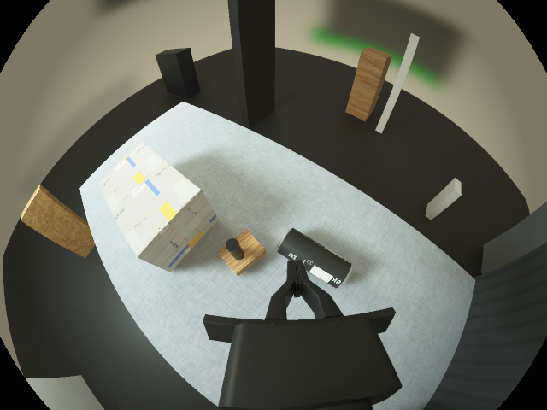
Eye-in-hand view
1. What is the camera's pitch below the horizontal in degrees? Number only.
60
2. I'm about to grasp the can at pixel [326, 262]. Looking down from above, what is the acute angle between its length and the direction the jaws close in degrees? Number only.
34
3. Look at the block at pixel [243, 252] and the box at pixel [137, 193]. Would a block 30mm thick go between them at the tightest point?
yes
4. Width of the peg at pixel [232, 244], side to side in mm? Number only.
21
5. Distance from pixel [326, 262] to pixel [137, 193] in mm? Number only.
362
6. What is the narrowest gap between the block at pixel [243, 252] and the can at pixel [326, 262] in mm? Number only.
19
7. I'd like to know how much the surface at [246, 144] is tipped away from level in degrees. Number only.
0
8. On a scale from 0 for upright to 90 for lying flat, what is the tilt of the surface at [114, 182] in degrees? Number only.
90
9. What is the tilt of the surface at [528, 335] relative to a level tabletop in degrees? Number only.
90
